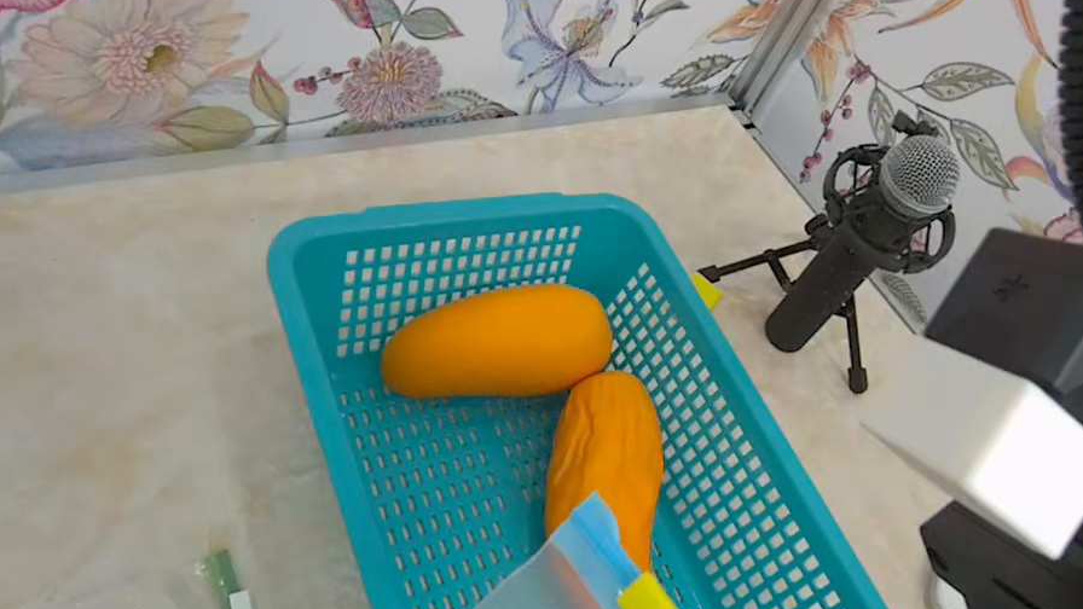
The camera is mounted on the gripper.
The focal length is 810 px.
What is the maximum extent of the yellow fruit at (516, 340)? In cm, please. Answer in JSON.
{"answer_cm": 14.5}
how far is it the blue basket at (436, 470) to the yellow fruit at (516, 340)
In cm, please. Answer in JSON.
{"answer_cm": 9.0}
